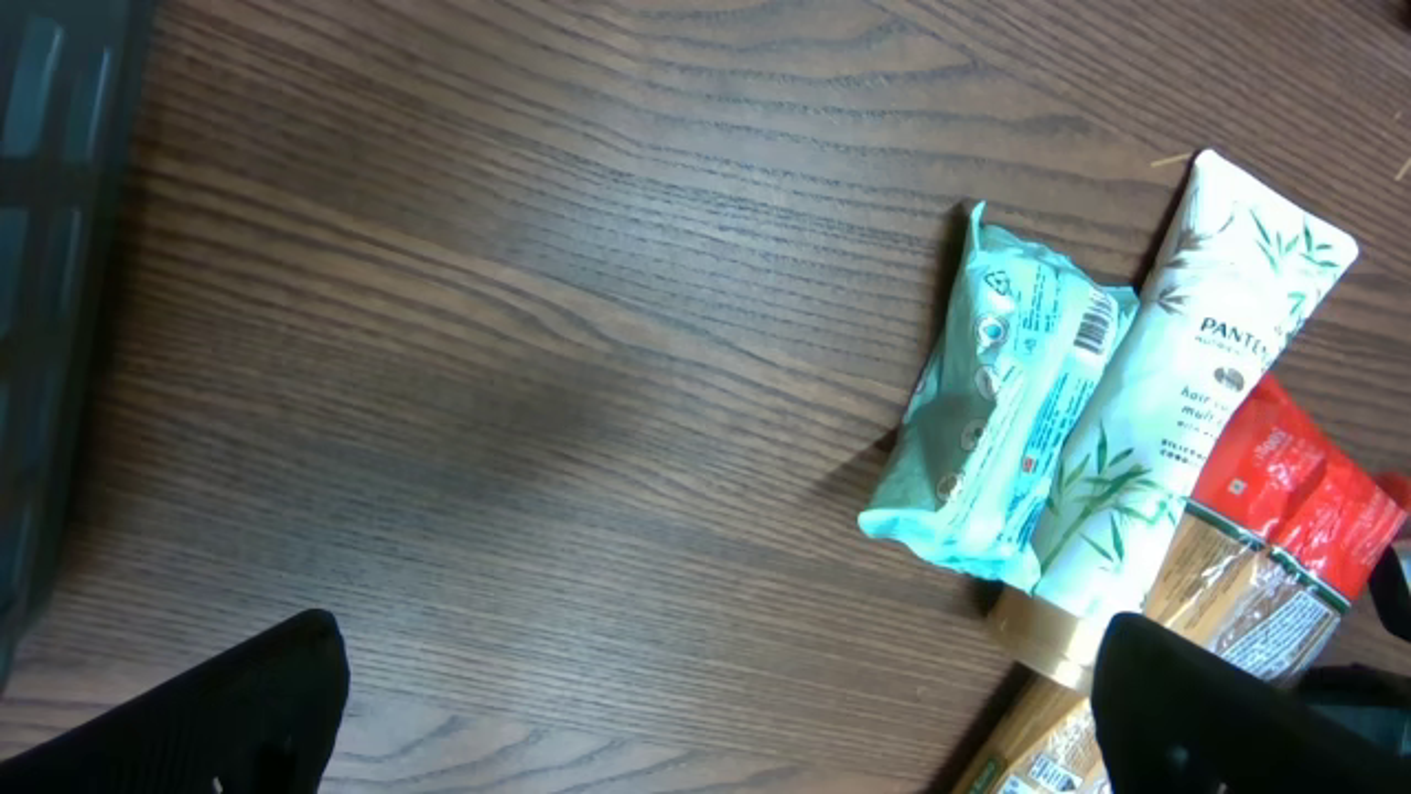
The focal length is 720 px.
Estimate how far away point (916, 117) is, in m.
0.250
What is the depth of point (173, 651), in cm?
23.3
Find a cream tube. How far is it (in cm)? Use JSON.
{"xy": [1251, 261], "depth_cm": 27.5}
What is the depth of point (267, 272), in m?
0.215
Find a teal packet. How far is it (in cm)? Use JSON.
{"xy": [1037, 323], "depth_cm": 24.6}
